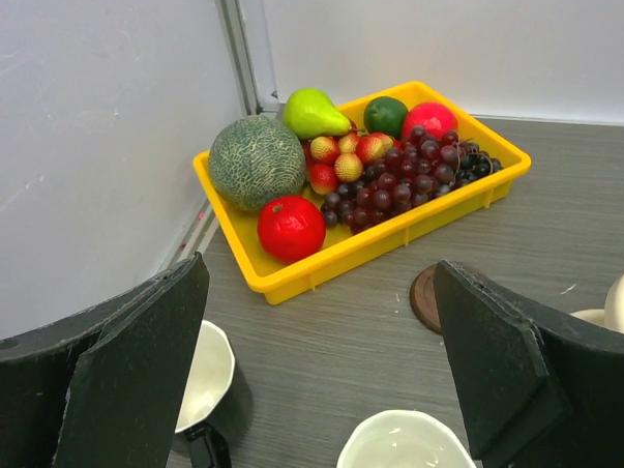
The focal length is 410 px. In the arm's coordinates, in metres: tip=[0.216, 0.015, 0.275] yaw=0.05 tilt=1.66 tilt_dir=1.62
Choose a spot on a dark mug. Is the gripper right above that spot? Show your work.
Dark mug: at (217, 403)
Going straight down, the gripper lands at: (346, 465)
Offset right in the picture ≈ -0.083 m
Offset up in the picture ≈ 0.014 m
Picture right, in the arm's axes = (cos(yaw), sin(yaw)) = (cos(0.05), sin(0.05)) = (0.999, 0.050)
Picture up, in the arm's axes = (-sin(yaw), cos(yaw)) = (-0.050, 0.999)
Move = offset right * picture right + offset up * picture up = -0.083 * (0.999, 0.050) + 0.014 * (-0.050, 0.999) = (-0.084, 0.010) m
New position = tip + move = (0.216, 0.015) + (-0.084, 0.010) = (0.132, 0.025) m
Length of the move = sqrt((-0.084)^2 + 0.010^2) = 0.085 m
Lined up (within 0.02 m)? 0.085 >= 0.02, so no
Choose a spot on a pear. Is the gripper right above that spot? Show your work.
Pear: at (312, 115)
Going straight down, the gripper lands at: (346, 465)
Offset right in the picture ≈ -0.028 m
Offset up in the picture ≈ 0.362 m
Picture right, in the arm's axes = (cos(yaw), sin(yaw)) = (cos(0.05), sin(0.05)) = (0.999, 0.050)
Picture up, in the arm's axes = (-sin(yaw), cos(yaw)) = (-0.050, 0.999)
Move = offset right * picture right + offset up * picture up = -0.028 * (0.999, 0.050) + 0.362 * (-0.050, 0.999) = (-0.046, 0.360) m
New position = tip + move = (0.216, 0.015) + (-0.046, 0.360) = (0.170, 0.375) m
Length of the move = sqrt((-0.046)^2 + 0.360^2) = 0.363 m
Lined up (within 0.02 m)? 0.363 >= 0.02, so no
